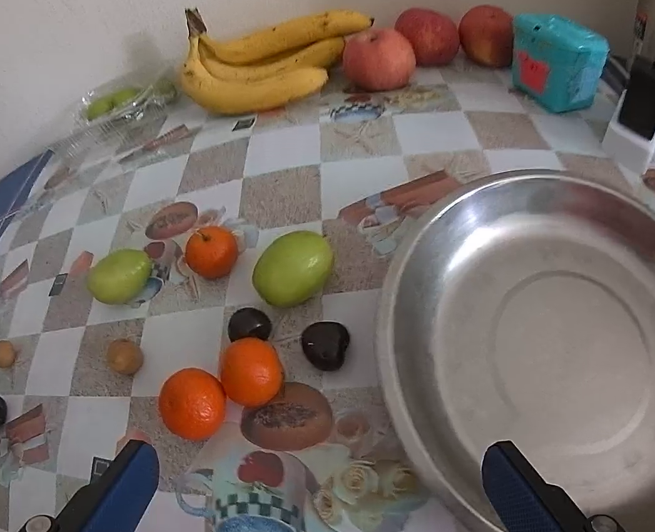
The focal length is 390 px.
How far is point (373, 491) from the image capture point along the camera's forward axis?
165 mm

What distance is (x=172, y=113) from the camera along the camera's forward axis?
0.449m

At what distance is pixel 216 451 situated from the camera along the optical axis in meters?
0.192

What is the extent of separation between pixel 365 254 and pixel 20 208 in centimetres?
52.2

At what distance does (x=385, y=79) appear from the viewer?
0.346m

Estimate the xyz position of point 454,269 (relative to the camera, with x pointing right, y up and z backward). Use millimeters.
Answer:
(77, 0, -225)

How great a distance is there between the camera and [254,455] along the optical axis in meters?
0.187

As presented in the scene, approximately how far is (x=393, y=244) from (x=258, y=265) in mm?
89

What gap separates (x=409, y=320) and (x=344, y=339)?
3.6cm

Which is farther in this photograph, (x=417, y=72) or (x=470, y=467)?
(x=417, y=72)

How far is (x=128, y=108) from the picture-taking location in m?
0.377

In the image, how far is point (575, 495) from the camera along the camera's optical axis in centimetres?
14.0

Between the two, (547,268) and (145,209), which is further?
(145,209)

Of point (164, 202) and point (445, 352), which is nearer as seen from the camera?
point (445, 352)

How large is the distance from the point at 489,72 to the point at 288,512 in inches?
18.02

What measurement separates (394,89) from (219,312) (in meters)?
0.286

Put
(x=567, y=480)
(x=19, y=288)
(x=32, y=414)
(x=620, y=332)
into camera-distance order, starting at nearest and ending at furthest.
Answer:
(x=567, y=480), (x=620, y=332), (x=32, y=414), (x=19, y=288)

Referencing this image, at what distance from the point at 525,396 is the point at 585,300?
7.9 cm

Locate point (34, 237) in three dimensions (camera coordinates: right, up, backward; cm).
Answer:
(-34.6, 5.2, -36.2)

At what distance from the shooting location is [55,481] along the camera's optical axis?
0.192 meters

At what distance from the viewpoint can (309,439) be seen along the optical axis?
18.8cm

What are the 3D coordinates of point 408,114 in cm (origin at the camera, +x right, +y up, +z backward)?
(7.4, 14.3, -33.3)

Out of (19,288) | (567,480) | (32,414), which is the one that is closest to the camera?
(567,480)
